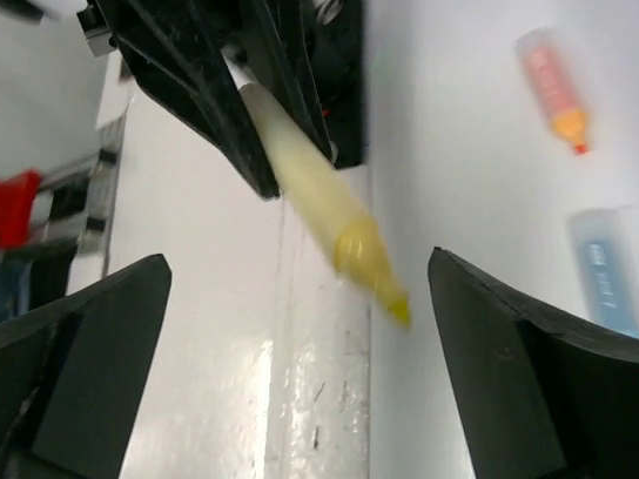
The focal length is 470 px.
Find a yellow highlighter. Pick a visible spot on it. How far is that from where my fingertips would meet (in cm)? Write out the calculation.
Where the fingertips would meet: at (298, 260), depth ≈ 14.9 cm
Yellow highlighter: at (340, 221), depth ≈ 12.4 cm
Forward = object depth − fingertip depth = 12.4 − 14.9 = -2.5 cm
Right of the fingertips ≈ 1.2 cm
Down from the fingertips ≈ -1.4 cm
Distance = √(forward² + right² + down²) = √((-2.5)² + 1.2² + (-1.4)²) = 3.1 cm
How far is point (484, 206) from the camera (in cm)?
34.2
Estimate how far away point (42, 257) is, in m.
0.904
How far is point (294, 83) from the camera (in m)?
0.149
